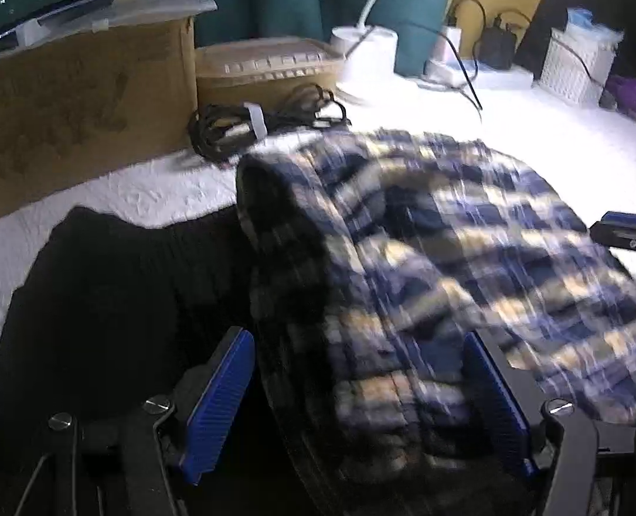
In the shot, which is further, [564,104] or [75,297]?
[564,104]

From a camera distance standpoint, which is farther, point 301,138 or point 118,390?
point 301,138

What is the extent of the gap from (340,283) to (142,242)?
0.447ft

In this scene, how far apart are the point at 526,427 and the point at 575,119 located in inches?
21.29

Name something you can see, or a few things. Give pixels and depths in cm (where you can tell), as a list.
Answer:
- black garment [114, 300]: 16.2 cm
- cardboard box [57, 111]

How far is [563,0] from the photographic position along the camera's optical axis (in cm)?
36.6

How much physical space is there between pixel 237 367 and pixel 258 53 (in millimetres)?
324

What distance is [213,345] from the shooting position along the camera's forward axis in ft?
0.52

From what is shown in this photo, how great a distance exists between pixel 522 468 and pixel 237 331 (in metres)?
0.09

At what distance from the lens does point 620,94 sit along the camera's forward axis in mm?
452

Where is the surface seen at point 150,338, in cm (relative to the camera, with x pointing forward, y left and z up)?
(15.5, 8.0, -3.8)

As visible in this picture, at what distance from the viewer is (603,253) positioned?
7.28 inches

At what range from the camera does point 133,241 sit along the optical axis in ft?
0.63

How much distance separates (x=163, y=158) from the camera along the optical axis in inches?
10.93

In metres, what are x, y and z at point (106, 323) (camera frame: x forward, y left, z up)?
(0.154, 0.105, -0.032)

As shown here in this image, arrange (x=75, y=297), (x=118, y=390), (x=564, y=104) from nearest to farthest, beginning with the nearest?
1. (x=118, y=390)
2. (x=75, y=297)
3. (x=564, y=104)

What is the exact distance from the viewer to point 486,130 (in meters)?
0.35

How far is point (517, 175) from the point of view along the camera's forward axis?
22.8 cm
